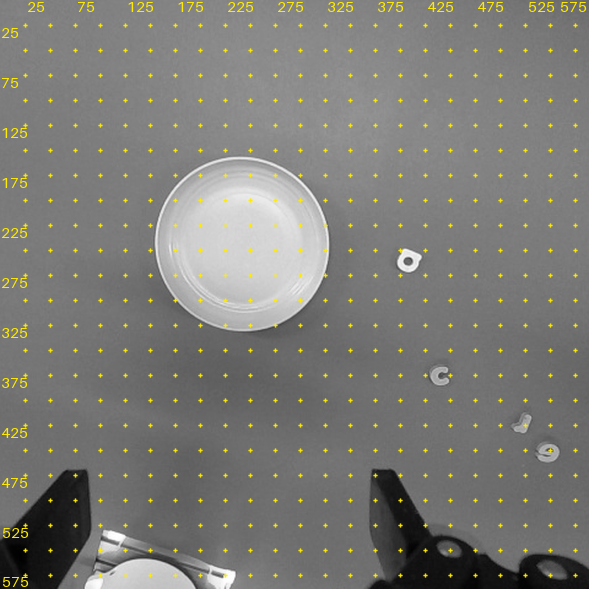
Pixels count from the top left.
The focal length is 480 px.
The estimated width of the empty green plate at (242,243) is 19.8 centimeters.
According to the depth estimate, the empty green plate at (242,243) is 55.5 centimeters from the camera.
